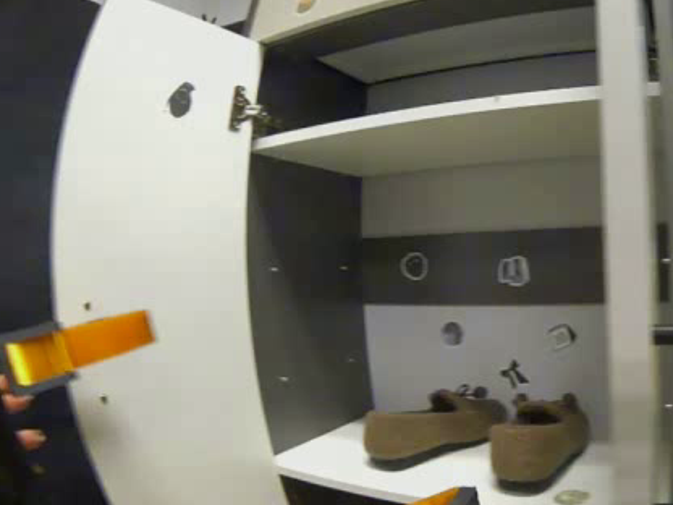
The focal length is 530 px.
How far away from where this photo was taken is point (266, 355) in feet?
2.211

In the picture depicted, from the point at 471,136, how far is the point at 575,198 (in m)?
0.206

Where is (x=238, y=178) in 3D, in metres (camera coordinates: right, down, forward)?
(-0.131, -0.100, 0.647)

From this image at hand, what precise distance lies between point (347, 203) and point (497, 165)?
0.843 feet

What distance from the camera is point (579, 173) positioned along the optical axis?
0.667 meters

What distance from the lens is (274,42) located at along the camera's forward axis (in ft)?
2.155

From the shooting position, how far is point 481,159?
0.722 m

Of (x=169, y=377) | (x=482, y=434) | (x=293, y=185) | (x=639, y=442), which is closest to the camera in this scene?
(x=639, y=442)

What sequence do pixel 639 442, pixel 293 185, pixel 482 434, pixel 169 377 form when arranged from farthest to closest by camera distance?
pixel 293 185 → pixel 482 434 → pixel 169 377 → pixel 639 442

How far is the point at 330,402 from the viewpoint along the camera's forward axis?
0.774 metres

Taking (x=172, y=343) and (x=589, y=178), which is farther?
(x=589, y=178)

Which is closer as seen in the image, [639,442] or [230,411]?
[639,442]

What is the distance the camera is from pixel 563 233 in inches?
26.72

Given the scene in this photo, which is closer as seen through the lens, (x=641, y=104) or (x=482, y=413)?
(x=641, y=104)

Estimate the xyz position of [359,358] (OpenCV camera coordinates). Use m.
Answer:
(0.032, 0.196, 0.858)

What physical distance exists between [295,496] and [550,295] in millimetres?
493

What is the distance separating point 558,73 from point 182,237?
0.574 m

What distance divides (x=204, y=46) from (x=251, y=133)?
0.149 metres

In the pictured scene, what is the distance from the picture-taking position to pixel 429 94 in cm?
80.3

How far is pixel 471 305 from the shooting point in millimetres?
763

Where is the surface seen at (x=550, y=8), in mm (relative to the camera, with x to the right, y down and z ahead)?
(219, -331, 512)

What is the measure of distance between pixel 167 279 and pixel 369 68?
0.481 meters

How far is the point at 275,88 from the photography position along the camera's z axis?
0.698 m
